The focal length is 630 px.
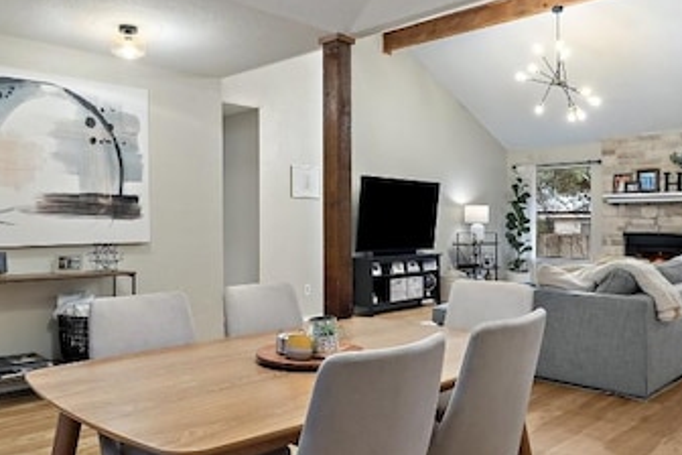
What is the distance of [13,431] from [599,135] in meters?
8.18

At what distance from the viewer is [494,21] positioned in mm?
6564

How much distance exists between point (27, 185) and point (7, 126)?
385 mm

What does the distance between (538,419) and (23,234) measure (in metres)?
3.35

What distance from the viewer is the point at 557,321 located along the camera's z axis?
14.0ft

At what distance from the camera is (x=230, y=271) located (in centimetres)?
683

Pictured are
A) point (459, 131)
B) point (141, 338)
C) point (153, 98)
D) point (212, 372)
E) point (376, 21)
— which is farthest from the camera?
point (459, 131)

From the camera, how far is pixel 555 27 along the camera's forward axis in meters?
7.23

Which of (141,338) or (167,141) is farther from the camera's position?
(167,141)

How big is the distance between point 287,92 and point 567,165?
492 cm

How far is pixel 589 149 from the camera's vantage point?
9.27 m

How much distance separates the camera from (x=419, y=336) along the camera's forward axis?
8.04 feet

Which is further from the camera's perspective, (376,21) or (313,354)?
(376,21)

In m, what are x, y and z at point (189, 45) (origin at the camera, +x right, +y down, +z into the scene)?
(-1.01, -1.21, 4.18)

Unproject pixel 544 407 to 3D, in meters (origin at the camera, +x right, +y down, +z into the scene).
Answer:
(1.21, 1.07, 3.78)

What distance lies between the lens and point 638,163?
28.5 ft

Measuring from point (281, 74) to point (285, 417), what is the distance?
5.59 m

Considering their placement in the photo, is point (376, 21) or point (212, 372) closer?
point (212, 372)

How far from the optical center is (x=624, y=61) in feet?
24.3

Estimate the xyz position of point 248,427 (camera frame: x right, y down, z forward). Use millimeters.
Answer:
(-199, 428, 1342)

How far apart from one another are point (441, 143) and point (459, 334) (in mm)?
6722

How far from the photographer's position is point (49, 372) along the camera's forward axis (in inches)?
72.4

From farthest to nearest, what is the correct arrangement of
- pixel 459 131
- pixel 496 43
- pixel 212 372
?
pixel 459 131 → pixel 496 43 → pixel 212 372
